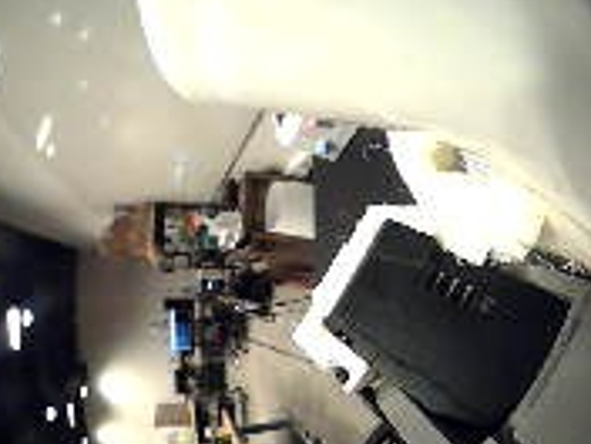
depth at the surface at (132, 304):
5.15 meters
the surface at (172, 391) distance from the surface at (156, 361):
0.84 meters
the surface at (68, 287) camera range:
4.59 meters
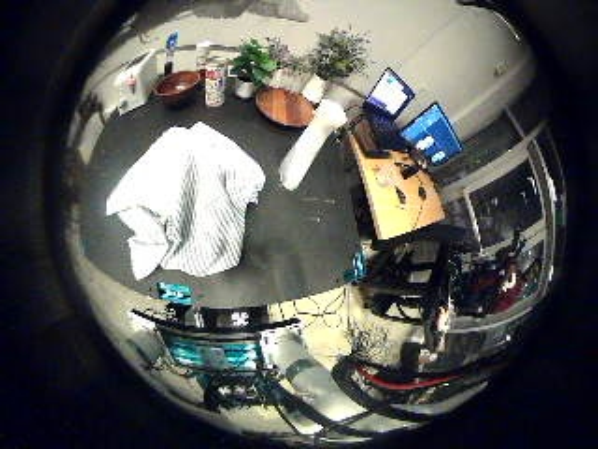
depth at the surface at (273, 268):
0.31 meters
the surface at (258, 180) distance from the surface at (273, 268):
0.22 meters
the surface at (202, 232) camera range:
0.25 meters
